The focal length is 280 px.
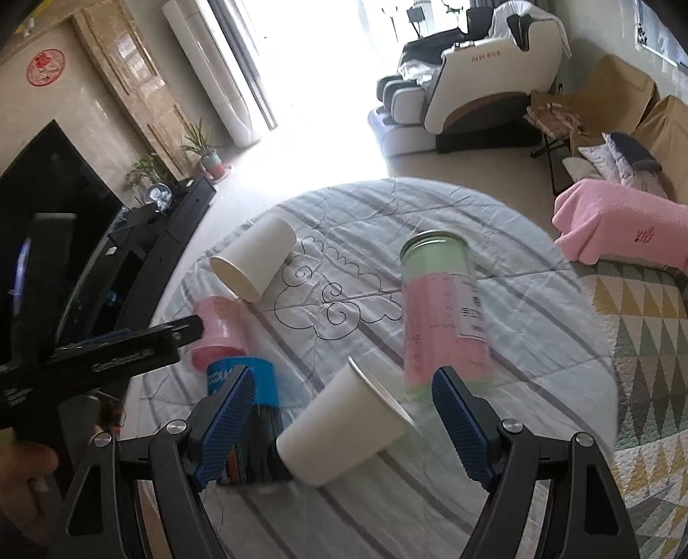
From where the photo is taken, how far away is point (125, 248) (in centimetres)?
119.8

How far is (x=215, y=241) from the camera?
159.0cm

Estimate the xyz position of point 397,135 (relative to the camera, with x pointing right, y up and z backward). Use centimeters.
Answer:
(31.2, 86.1, -150.0)

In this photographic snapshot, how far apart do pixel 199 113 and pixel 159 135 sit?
589 mm

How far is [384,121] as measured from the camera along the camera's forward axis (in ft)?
5.06

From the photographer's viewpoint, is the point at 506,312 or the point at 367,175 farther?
the point at 367,175

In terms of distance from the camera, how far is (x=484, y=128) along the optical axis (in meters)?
1.36

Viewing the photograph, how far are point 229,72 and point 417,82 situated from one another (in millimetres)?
1544

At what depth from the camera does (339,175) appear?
1.66m

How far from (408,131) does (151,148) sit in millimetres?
1767

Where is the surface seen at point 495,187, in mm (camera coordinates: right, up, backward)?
(804, 502, -1298)

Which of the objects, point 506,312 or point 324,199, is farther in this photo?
point 324,199

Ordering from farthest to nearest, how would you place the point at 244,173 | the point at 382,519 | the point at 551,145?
the point at 244,173 → the point at 551,145 → the point at 382,519

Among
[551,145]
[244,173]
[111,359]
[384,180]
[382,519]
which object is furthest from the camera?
[244,173]

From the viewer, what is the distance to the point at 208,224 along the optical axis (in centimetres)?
172.0

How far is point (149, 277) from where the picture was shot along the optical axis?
1339 millimetres

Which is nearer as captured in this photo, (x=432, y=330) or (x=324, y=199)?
(x=432, y=330)

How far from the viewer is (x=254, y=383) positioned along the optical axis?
11.3 centimetres

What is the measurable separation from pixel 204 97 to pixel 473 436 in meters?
2.90

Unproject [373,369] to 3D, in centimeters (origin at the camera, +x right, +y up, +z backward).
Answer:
(2.6, -7.9, -24.0)

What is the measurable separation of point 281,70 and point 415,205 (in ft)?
9.45

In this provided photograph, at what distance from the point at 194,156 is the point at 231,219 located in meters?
0.89

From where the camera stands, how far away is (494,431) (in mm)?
68
